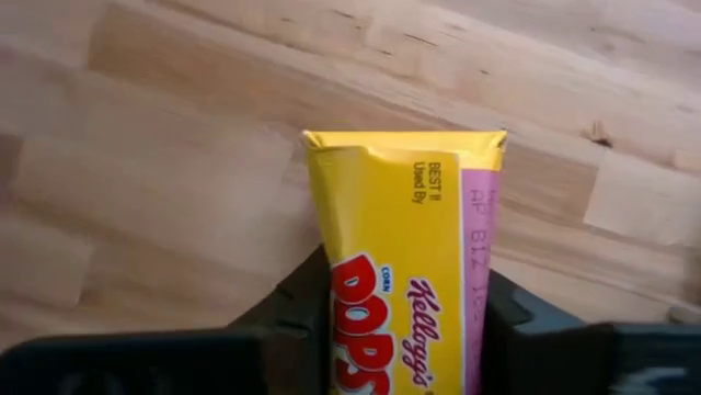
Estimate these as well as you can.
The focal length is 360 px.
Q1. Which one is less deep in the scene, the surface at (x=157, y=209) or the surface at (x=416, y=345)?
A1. The surface at (x=416, y=345).

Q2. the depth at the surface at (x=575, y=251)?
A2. 205 millimetres.

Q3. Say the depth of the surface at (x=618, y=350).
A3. 38 millimetres.

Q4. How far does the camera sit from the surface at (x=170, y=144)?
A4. 193 millimetres.

